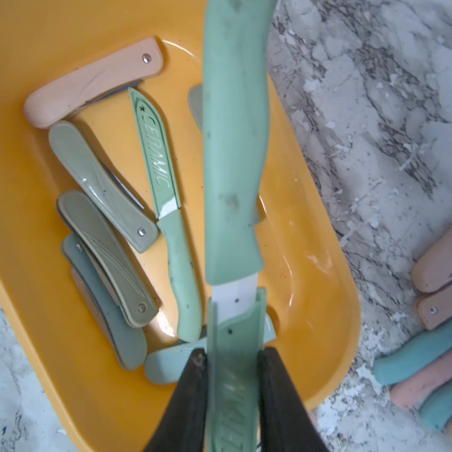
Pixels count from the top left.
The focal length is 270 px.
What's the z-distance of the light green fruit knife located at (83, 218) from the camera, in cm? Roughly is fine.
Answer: The camera is 18 cm from the light green fruit knife located at (83, 218).
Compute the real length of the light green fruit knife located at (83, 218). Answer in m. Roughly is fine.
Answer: Roughly 0.10 m at its longest.
